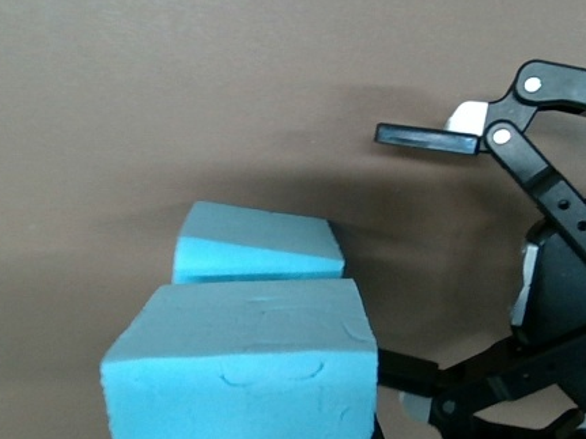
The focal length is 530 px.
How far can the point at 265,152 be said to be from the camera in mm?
241

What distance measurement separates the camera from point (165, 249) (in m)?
0.249

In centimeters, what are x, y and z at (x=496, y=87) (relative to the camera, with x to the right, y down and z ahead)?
(9.2, -6.0, 24.0)

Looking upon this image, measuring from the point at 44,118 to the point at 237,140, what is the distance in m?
0.085

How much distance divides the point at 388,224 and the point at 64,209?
0.152 meters

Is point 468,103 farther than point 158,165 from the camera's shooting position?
No

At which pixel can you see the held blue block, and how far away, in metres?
(244, 394), 0.115 metres

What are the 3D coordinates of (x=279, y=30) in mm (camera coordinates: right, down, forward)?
(-6, -81, 228)

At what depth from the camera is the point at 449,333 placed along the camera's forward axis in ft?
0.886

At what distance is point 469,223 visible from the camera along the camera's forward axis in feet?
0.839

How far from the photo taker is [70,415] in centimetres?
26.9

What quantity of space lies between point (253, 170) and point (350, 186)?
1.79 inches

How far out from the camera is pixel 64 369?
262 millimetres

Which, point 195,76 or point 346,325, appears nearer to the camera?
point 346,325

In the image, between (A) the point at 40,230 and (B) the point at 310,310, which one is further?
(A) the point at 40,230

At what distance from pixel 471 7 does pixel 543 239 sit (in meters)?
0.113

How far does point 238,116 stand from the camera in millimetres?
236

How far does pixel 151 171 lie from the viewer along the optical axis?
24.0 cm
